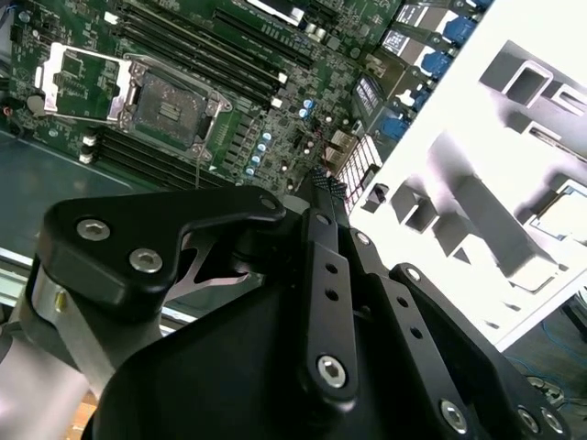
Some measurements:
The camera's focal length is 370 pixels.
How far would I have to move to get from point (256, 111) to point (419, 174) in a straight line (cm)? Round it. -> Roughly 18 centimeters
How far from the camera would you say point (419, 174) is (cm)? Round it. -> Roughly 38 centimeters
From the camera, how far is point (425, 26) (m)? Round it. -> Roughly 0.30 meters
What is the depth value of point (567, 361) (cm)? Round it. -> Roughly 178 centimeters
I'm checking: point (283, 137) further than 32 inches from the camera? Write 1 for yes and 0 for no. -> 0
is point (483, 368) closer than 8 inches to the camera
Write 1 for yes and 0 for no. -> 1
